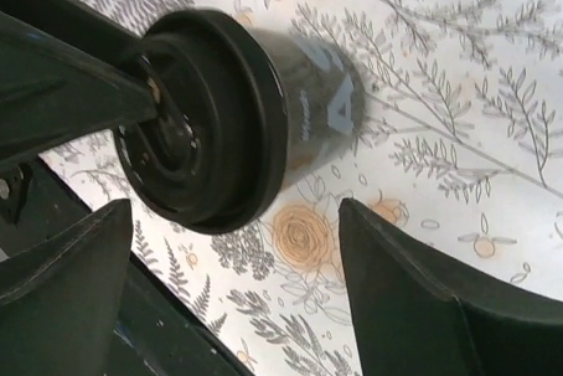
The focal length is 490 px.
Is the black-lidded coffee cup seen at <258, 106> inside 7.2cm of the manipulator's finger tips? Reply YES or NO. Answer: YES
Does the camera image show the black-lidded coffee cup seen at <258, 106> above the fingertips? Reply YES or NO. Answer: YES
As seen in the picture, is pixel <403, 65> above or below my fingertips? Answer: above
